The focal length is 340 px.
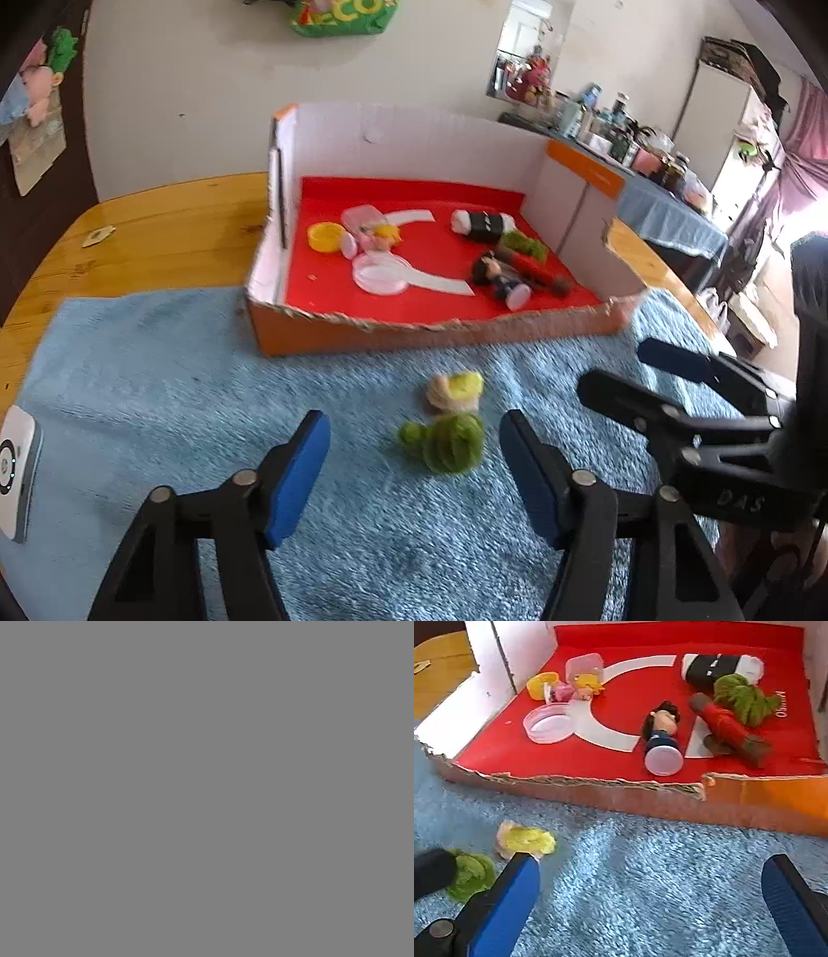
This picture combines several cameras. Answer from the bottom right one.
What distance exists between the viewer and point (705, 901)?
149mm

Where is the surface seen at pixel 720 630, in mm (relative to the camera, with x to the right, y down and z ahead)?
(90, -145, 281)

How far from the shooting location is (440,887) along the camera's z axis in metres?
0.128

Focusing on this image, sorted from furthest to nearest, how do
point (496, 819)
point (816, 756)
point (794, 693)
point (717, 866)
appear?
point (794, 693)
point (496, 819)
point (816, 756)
point (717, 866)

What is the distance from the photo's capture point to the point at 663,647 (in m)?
0.310

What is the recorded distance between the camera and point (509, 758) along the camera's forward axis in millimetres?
239

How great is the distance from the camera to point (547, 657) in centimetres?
34.1

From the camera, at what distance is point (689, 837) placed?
17.5 centimetres

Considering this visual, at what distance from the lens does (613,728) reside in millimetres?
241

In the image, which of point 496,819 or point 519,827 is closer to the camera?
point 519,827

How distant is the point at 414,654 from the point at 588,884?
22.92 inches

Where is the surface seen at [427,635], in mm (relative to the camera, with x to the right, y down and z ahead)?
(-886, -665, 1249)

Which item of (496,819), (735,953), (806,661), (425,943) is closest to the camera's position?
(425,943)

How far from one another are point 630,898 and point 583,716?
15.1 cm

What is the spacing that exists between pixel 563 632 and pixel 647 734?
0.626ft

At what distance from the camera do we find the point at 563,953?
0.146 m

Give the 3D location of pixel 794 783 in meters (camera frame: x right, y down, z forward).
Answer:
(0.066, -0.002, 0.119)

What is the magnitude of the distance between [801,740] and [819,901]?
5.83 inches

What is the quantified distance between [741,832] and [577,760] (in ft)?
0.371

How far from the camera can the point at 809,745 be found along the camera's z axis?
191mm

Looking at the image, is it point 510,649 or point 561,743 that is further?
point 510,649

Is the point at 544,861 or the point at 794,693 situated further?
the point at 794,693

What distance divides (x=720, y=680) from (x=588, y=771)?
10.7 centimetres
